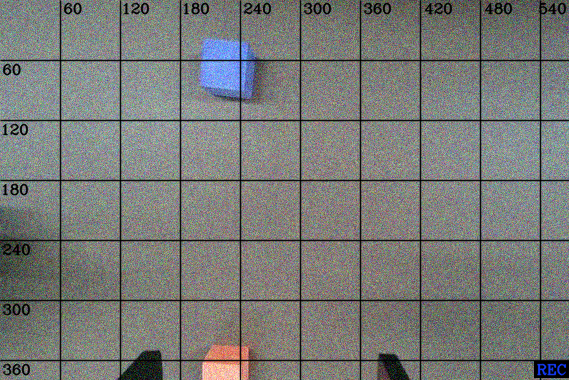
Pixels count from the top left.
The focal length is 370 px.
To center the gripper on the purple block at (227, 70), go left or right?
Left for the purple block at (227, 70).
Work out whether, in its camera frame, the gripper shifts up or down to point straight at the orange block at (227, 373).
Head down to aim at the orange block at (227, 373).
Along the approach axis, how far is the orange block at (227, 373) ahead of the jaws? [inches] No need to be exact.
14 inches along the approach axis.
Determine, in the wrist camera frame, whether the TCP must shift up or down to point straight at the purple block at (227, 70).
It's up.
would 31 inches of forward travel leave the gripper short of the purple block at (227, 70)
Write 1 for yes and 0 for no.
0
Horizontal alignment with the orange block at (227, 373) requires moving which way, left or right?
Left, that's it.
